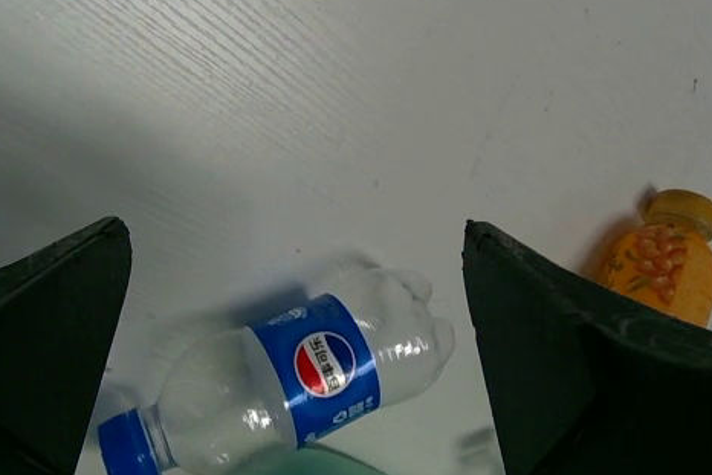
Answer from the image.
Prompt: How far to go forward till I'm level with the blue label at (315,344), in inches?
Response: The along-axis distance from the fingertips to the blue label at (315,344) works out to 0.9 in.

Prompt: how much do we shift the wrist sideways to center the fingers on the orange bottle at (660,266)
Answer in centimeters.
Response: For the fingers to line up with the orange bottle at (660,266), the hand should shift 21.3 cm to the right.

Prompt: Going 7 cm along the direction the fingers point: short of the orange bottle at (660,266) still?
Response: Yes

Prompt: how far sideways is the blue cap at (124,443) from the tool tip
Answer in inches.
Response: The off-center distance of the blue cap at (124,443) from the gripper centerline is 2.8 in to the left.

